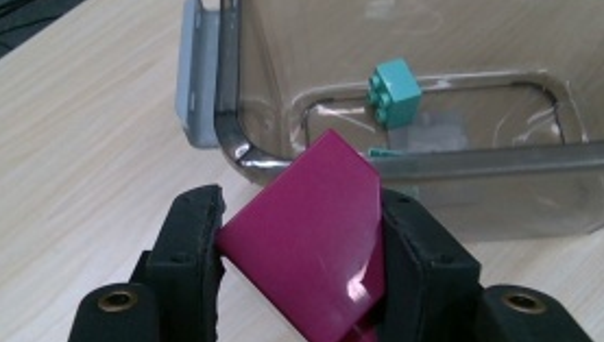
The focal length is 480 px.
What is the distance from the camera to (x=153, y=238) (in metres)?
0.312

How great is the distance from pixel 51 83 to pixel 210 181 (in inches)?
7.07

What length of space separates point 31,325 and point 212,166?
0.161 metres

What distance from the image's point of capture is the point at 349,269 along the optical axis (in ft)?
0.308

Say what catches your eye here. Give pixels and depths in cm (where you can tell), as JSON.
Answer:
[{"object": "teal brick", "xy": [393, 94], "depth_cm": 31.4}, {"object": "magenta brick", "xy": [310, 242], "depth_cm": 9.6}, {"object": "clear plastic bin", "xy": [258, 72]}]

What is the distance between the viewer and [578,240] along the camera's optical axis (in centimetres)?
29.9

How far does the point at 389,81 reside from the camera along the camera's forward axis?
0.318m

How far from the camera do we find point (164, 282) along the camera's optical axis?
74mm

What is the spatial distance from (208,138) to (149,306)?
0.158m

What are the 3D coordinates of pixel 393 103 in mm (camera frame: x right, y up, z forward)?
(57, 43, 313)

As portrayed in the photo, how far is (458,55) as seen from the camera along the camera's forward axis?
350 mm

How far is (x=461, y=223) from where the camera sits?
0.256 m

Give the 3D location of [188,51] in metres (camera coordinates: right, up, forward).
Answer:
(-0.056, 0.059, 0.234)

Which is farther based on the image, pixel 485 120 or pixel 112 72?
pixel 112 72

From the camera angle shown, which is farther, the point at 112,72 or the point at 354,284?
the point at 112,72

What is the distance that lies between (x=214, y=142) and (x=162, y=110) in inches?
6.44

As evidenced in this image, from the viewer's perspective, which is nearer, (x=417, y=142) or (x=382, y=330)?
(x=382, y=330)

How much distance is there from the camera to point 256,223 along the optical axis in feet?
0.318
